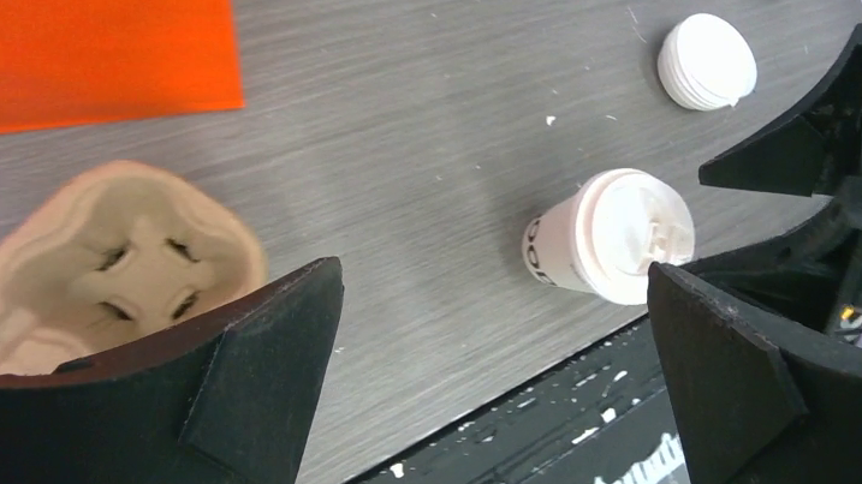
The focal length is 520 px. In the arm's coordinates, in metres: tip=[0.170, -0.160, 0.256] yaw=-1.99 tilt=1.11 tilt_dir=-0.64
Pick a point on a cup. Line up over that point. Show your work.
Cup: at (617, 229)
Where the gripper would land: (361, 294)
Error right in the image ≈ 0.135 m
Error up in the image ≈ 0.038 m
Image right, in the arm's axes = (cos(yaw), sin(yaw)) = (cos(-1.99), sin(-1.99)) = (-0.407, -0.913)
Image up, in the arm's axes = (-sin(yaw), cos(yaw)) = (0.913, -0.407)
Move = error right * image right + error up * image up = 0.135 * (-0.407, -0.913) + 0.038 * (0.913, -0.407) = (-0.020, -0.139) m
New position = tip + move = (0.170, -0.160) + (-0.020, -0.139) = (0.150, -0.299) m
Distance to move = sqrt((-0.020)^2 + (-0.139)^2) = 0.140 m
Lined up before moving (within 0.02 m)? 0.140 >= 0.02, so no
